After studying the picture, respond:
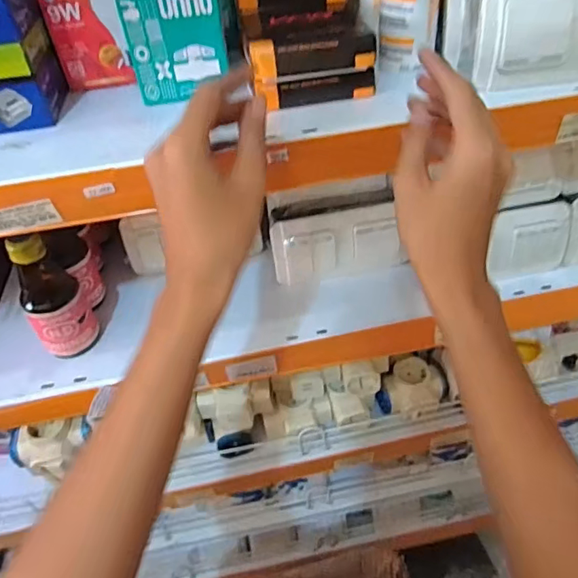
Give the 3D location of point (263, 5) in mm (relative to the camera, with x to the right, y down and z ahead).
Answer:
(-22, -239, 410)

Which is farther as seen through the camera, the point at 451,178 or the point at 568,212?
the point at 568,212

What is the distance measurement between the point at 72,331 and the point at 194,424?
21.3 centimetres

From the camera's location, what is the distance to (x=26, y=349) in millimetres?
542

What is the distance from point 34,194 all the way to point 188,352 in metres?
0.171

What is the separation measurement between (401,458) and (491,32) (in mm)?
635

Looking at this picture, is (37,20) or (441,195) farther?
(37,20)

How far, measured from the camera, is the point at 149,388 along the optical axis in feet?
0.843

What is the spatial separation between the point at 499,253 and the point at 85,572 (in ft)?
1.454

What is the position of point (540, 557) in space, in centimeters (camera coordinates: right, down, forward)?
(12.0, 12.7, 25.0)

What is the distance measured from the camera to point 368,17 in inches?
16.48

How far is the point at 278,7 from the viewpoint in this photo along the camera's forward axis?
1.354 feet

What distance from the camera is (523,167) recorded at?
0.488 m

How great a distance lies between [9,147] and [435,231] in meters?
0.317

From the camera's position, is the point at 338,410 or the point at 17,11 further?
the point at 338,410

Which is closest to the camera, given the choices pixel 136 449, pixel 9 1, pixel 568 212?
pixel 136 449

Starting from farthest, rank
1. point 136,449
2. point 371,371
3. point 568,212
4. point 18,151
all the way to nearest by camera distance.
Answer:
point 371,371, point 568,212, point 18,151, point 136,449

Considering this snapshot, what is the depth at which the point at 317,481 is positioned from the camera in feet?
2.583

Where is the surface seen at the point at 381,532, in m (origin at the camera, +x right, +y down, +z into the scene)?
(0.166, 0.431, 0.945)

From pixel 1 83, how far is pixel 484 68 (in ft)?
1.169

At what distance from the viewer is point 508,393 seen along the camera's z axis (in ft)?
0.858

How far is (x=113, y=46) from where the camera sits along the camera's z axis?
41.8cm

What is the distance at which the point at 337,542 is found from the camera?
938 mm
